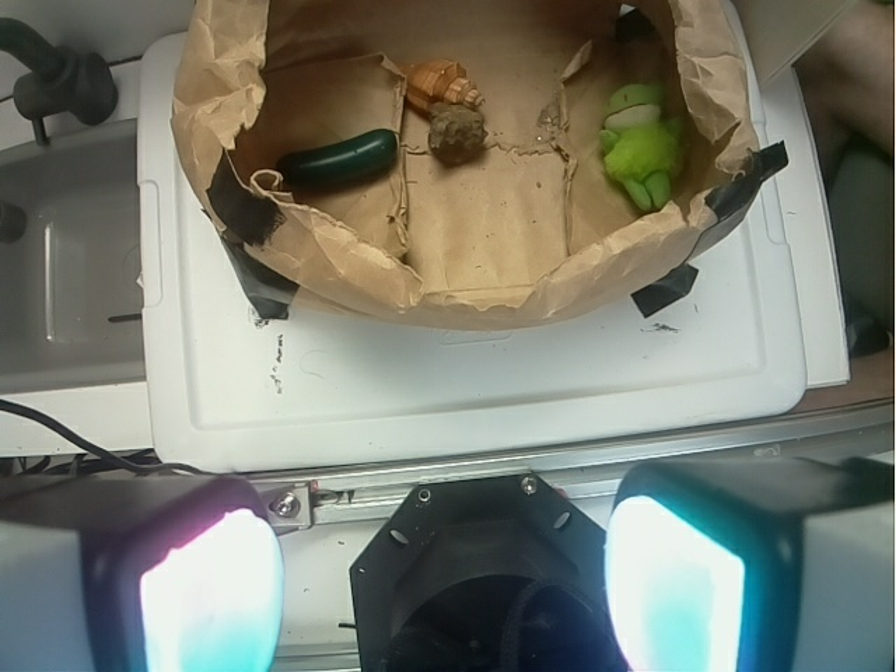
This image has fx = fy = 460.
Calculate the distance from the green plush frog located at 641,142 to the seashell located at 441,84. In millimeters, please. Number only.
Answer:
121
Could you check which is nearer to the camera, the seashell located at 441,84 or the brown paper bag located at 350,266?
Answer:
brown paper bag
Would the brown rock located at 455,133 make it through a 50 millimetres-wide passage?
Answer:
yep
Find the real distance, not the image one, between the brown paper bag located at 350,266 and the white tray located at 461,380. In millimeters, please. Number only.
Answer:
137
